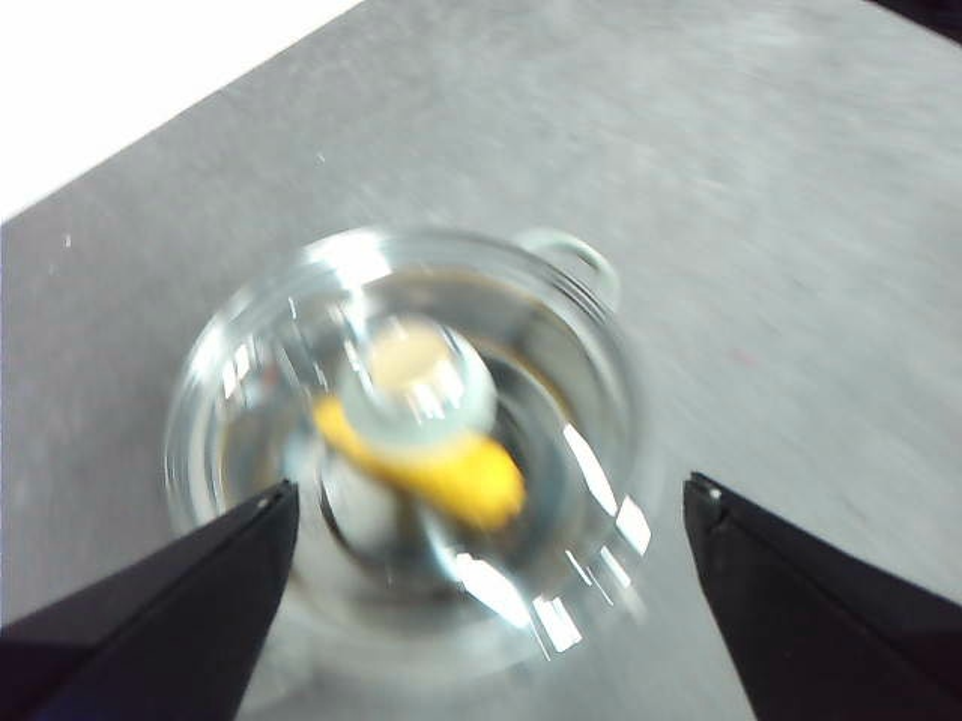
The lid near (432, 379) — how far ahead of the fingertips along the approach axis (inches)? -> 6.3 in.
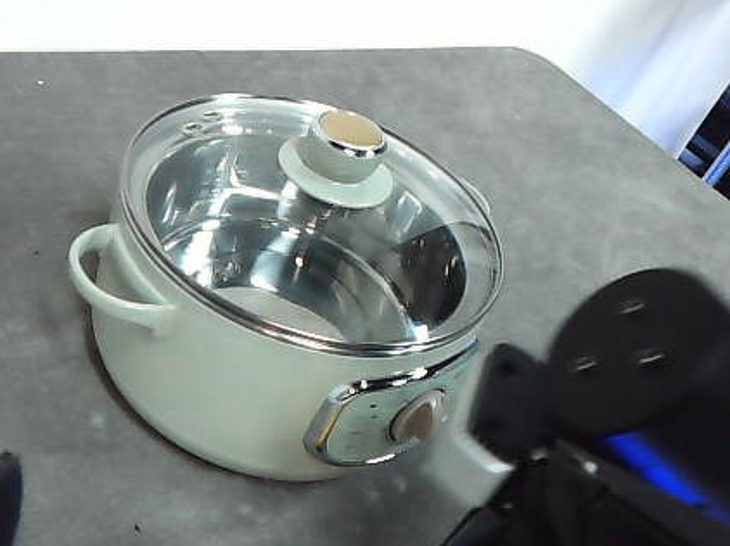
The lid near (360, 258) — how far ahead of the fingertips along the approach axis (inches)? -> 17.2 in.
